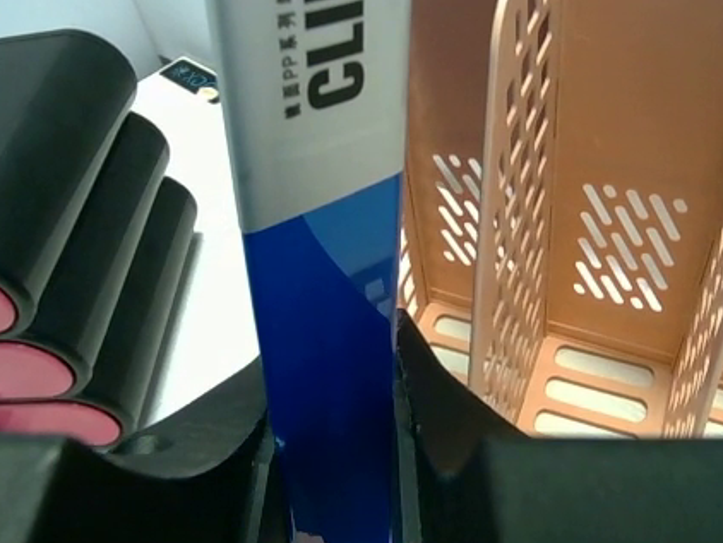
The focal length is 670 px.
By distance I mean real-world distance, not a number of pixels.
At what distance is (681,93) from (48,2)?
662 mm

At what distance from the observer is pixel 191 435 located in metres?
0.080

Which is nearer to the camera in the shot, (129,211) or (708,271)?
(708,271)

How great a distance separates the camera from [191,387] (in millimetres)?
450

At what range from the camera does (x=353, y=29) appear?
2.47 inches

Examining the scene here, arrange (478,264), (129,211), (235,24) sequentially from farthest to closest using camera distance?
(129,211) → (478,264) → (235,24)

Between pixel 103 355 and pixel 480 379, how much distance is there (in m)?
0.234

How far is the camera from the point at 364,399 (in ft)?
0.312

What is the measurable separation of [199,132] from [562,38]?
0.466 metres

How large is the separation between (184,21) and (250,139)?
0.717 m

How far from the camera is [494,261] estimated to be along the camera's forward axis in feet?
0.855

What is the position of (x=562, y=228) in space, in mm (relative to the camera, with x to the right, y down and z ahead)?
(102, -22, 337)

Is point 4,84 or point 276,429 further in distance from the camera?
point 4,84

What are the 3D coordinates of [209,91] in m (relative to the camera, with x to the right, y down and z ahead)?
(-0.159, -0.189, 0.703)

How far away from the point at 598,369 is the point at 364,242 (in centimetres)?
35.3

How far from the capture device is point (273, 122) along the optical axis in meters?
0.063

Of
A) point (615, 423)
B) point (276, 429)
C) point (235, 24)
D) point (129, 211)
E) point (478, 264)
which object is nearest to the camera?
point (235, 24)

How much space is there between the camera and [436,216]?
36.3 centimetres

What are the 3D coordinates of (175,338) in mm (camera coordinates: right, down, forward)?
(-132, 47, 482)

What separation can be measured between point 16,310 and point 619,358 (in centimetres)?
33.0

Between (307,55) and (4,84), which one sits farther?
(4,84)

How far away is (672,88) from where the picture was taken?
0.256 metres

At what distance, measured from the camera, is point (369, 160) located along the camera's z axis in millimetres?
72
